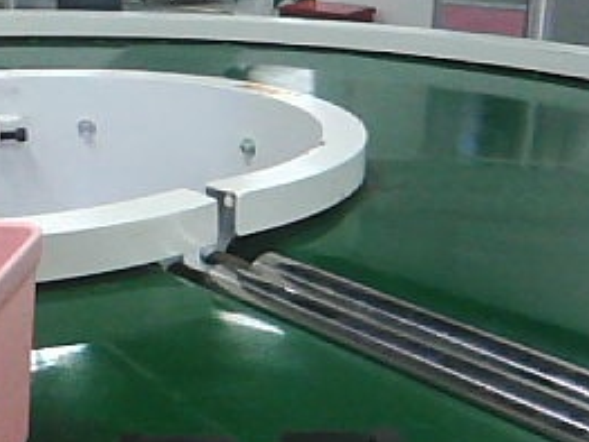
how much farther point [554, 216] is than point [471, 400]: 12 inches
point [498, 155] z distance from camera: 41 inches
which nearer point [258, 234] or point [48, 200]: point [258, 234]
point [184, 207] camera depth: 29 inches
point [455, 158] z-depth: 41 inches
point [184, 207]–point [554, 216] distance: 12 inches
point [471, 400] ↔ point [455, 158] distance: 19 inches
